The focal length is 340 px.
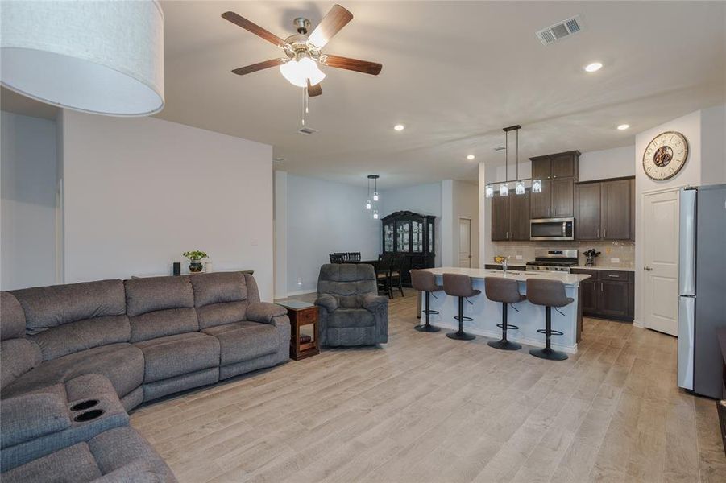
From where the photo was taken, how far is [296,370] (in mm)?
3527

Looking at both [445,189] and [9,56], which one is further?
[445,189]

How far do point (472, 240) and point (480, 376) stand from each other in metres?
6.62

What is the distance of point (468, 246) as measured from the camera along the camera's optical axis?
946cm

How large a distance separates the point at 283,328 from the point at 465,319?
103 inches

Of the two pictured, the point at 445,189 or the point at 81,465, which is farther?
the point at 445,189

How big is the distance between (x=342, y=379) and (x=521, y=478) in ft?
5.75

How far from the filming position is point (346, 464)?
2.08 m

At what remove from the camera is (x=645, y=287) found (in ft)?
16.6

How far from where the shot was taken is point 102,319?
292 centimetres

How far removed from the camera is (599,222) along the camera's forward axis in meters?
5.85

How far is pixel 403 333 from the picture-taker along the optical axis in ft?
16.1

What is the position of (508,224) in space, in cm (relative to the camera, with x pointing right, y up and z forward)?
(297, 35, 693)

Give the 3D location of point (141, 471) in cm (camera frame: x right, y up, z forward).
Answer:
(-74, -77, 113)

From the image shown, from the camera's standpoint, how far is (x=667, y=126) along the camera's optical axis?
182 inches

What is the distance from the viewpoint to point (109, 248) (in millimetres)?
4113

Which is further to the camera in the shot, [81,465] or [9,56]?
[81,465]

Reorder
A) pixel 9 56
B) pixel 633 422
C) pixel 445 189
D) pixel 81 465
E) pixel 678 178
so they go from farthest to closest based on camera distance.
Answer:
pixel 445 189, pixel 678 178, pixel 633 422, pixel 81 465, pixel 9 56

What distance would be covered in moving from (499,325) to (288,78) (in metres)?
3.85

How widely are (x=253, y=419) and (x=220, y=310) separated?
137cm

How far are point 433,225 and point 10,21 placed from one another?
29.5ft

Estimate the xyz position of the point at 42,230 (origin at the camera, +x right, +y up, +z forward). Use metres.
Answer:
(-4.07, 0.14, 4.32)

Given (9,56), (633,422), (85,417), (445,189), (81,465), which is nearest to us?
(9,56)
